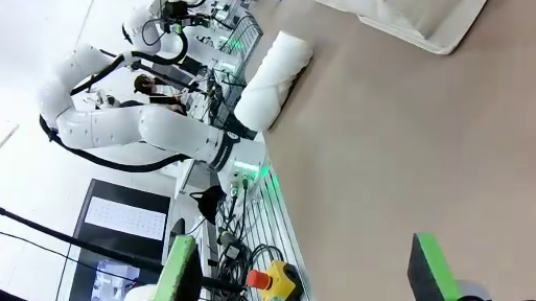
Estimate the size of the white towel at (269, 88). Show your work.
Physical span: about 20.7 cm
Opposite edges: (247, 127), (298, 38)
Apparent span = sqrt((298 - 247)^2 + (127 - 38)^2) = 103 px
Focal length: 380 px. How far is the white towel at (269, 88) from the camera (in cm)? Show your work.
Distance = focal length * physical span / apparent span = 380 * 20.7 / 103 = 76.4 cm
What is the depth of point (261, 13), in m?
2.283
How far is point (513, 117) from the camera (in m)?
0.296
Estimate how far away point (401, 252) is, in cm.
35.4
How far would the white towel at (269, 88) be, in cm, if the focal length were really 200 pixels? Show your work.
Distance = focal length * physical span / apparent span = 200 * 20.7 / 103 = 40.2 cm
